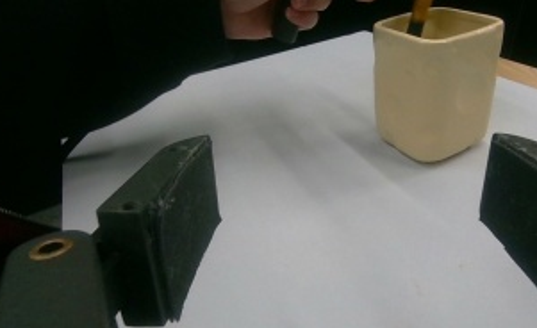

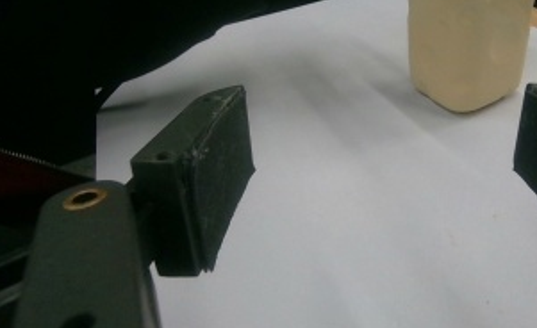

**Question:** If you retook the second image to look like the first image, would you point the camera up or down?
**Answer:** Up.

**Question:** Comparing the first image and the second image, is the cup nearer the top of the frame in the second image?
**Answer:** Yes.

